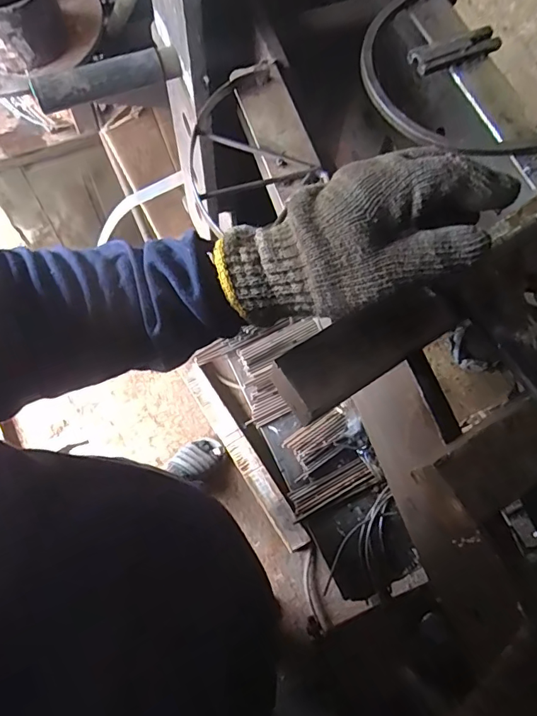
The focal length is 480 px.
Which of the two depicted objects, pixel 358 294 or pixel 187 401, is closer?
pixel 358 294

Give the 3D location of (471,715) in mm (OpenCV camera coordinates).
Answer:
(116, 204, 274)

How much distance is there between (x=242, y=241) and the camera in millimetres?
301

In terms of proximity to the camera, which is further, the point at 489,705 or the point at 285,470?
the point at 285,470

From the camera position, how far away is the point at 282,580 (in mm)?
1227

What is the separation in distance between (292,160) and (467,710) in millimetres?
431

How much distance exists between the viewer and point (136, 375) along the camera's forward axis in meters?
1.386

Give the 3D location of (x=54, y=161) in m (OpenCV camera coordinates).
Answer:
(-0.457, -0.419, 1.025)

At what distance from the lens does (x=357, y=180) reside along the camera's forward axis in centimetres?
27.3

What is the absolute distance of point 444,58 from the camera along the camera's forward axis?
487 millimetres

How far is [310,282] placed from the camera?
11.16 inches

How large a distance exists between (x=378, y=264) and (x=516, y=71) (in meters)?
2.163

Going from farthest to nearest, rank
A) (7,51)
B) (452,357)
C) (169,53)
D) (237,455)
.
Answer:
(452,357) > (237,455) > (7,51) > (169,53)

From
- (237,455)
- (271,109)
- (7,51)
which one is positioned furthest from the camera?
(237,455)

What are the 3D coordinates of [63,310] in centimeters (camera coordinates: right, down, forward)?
(-12.3, -2.9, 28.8)

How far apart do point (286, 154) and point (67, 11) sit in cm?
44.4

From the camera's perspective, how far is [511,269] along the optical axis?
1.178 ft

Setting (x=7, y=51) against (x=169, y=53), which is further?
(x=7, y=51)

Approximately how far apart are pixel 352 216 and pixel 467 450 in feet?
0.577

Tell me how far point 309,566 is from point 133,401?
0.650 m

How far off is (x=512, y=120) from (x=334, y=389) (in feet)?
1.164

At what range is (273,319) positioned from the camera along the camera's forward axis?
0.320 m

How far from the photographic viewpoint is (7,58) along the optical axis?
1.957ft
